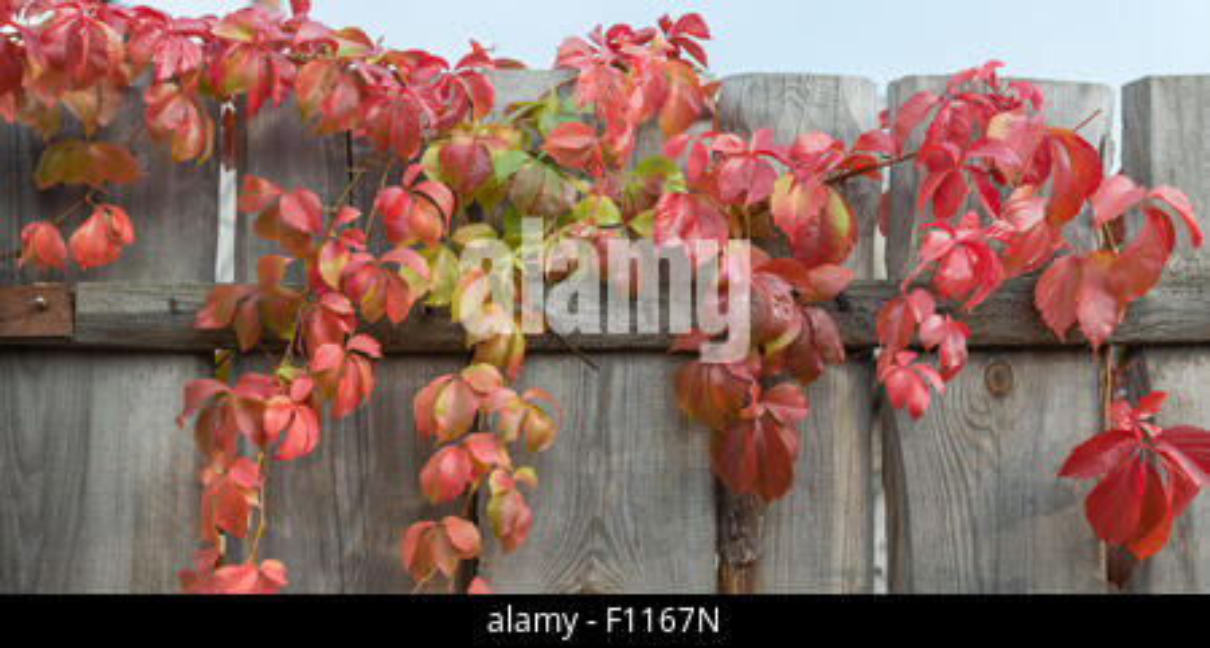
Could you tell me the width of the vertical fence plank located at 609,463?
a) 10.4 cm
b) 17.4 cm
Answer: b
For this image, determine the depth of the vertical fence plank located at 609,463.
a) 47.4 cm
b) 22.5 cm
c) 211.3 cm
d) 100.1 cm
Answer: d
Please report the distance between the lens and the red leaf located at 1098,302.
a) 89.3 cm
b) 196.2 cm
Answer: a
